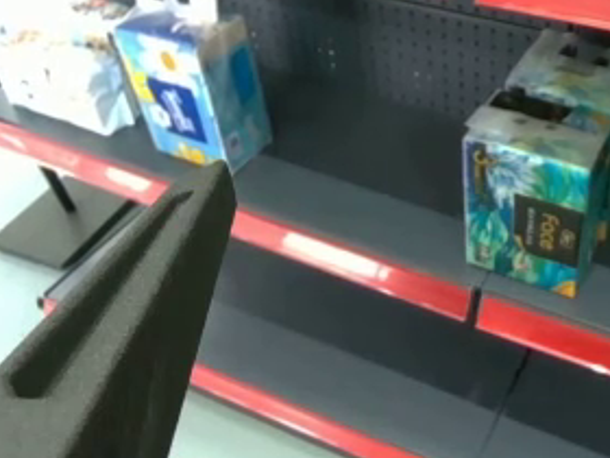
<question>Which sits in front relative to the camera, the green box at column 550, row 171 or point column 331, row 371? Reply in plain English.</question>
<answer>Between the green box at column 550, row 171 and point column 331, row 371, the lens is nearest to the green box at column 550, row 171.</answer>
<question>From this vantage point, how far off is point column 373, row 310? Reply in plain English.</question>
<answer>Relative to the camera, point column 373, row 310 sits at a depth of 48.7 inches.</answer>
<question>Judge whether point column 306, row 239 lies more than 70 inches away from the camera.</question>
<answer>No.</answer>
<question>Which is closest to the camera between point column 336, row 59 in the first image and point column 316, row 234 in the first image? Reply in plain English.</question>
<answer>Between point column 336, row 59 in the first image and point column 316, row 234 in the first image, the one closer to the camera is point column 316, row 234 in the first image.</answer>
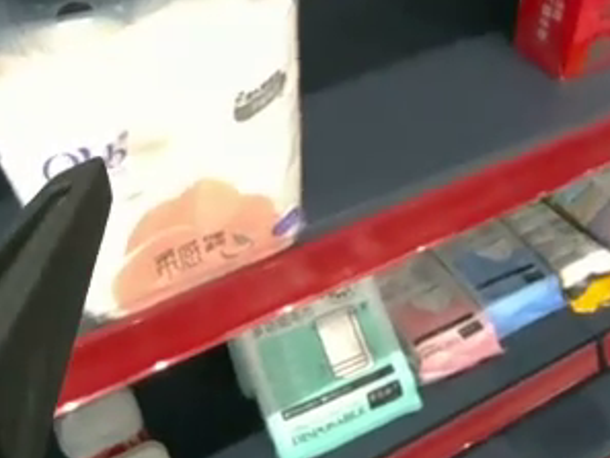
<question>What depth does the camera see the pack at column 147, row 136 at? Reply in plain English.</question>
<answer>The z-distance from the camera to the pack at column 147, row 136 is 12.5 inches.</answer>
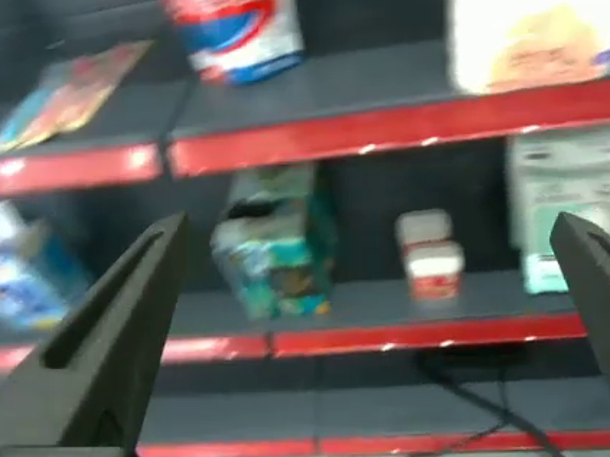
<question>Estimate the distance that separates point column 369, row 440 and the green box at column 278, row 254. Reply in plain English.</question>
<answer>The 3D distance between point column 369, row 440 and the green box at column 278, row 254 comes to 21.6 inches.</answer>
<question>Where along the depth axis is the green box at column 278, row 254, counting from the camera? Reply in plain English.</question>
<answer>The depth at the green box at column 278, row 254 is 27.3 inches.</answer>
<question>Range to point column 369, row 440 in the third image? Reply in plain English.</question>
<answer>The z-distance from the camera to point column 369, row 440 in the third image is 39.0 inches.</answer>
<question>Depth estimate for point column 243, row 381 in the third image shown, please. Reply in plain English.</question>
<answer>The depth of point column 243, row 381 in the third image shown is 45.2 inches.</answer>
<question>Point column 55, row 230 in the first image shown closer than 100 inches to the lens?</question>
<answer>Yes.</answer>
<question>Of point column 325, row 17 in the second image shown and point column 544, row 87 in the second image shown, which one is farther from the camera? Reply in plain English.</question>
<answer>Checking point column 544, row 87 in the second image shown against point column 325, row 17 in the second image shown, the farther from the camera turns out to be point column 325, row 17 in the second image shown.</answer>
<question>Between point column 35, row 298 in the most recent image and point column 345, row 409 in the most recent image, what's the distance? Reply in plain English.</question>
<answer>Measured in 3D, the distance from point column 35, row 298 in the most recent image to point column 345, row 409 in the most recent image is 26.2 inches.</answer>
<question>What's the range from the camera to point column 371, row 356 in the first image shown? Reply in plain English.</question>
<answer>The z-distance from the camera to point column 371, row 356 in the first image shown is 46.3 inches.</answer>
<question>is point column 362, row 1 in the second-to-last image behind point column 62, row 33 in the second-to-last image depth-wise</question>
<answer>Yes.</answer>
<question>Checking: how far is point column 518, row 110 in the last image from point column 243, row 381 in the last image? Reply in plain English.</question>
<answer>The straight-line distance between point column 518, row 110 in the last image and point column 243, row 381 in the last image is 36.6 inches.</answer>
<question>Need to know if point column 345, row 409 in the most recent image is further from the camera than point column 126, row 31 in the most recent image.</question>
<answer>Yes.</answer>
